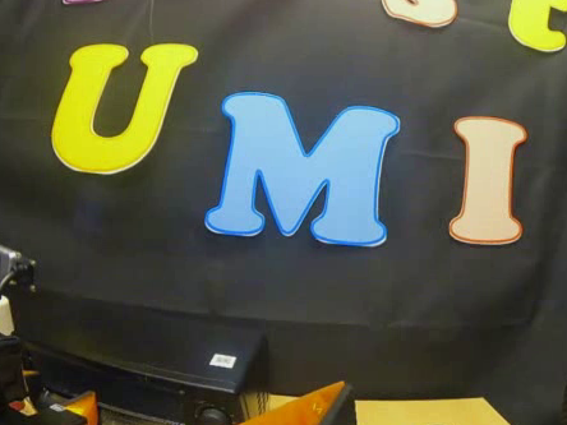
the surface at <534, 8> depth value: 0.77 meters.
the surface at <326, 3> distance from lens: 0.79 meters.
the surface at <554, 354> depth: 0.66 meters.
